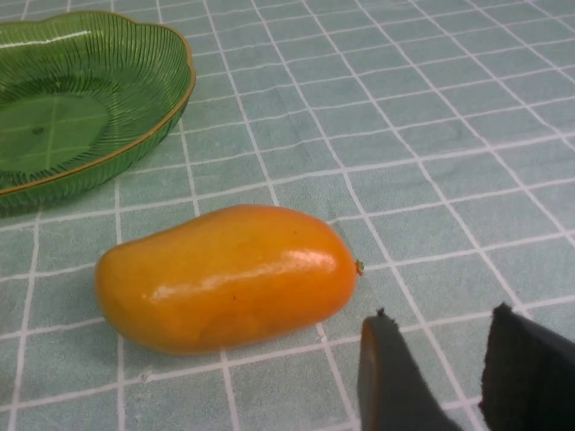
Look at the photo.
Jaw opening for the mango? 6.2 centimeters
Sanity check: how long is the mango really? 11.1 centimeters
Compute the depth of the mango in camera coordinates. 22.6 centimeters
